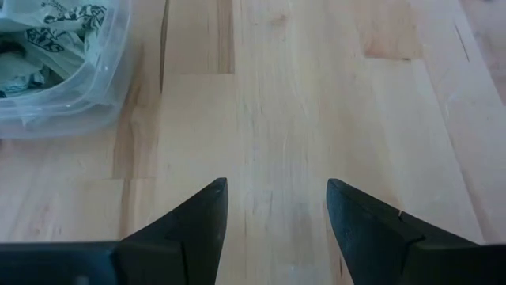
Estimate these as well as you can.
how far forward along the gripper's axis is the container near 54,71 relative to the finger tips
~29 millimetres
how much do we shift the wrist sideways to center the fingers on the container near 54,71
Left 106 millimetres
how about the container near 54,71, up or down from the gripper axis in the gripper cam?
Up
